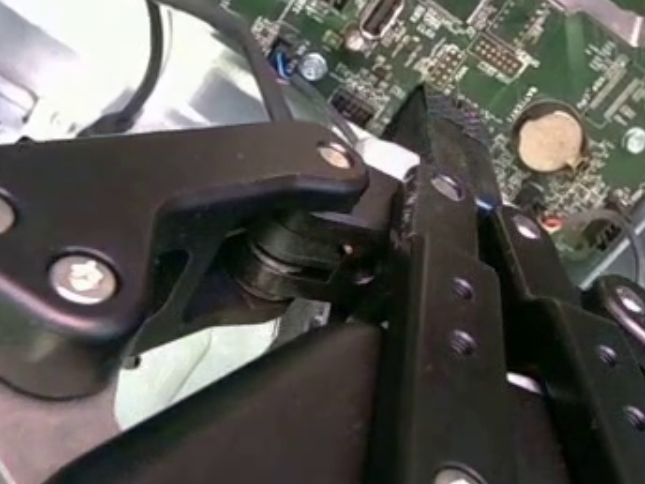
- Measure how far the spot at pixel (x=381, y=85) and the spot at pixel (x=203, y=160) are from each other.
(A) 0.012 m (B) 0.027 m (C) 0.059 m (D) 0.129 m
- (D)
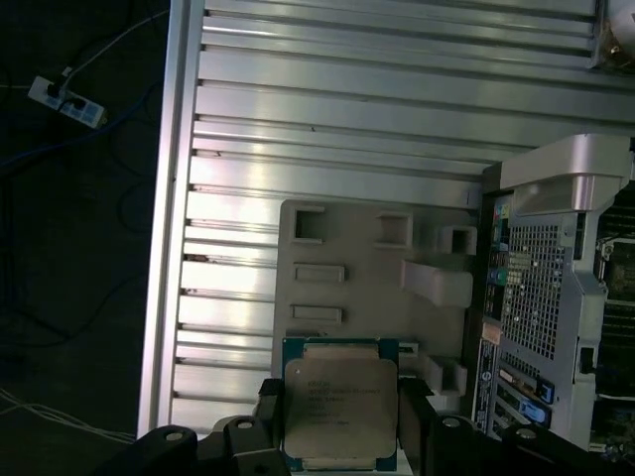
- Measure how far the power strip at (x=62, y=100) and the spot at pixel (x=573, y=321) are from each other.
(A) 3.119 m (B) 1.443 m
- (B)
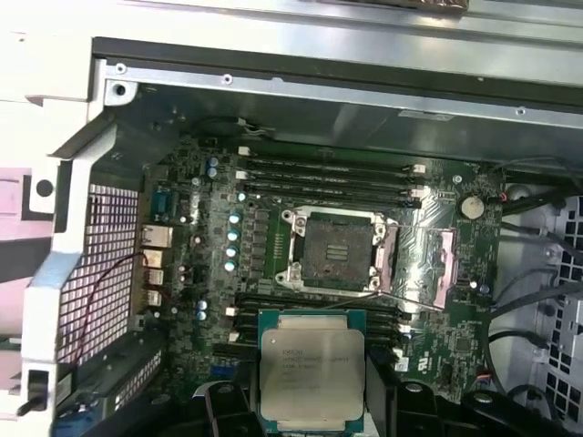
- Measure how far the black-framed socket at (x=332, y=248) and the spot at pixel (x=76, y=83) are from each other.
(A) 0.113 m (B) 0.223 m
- (B)
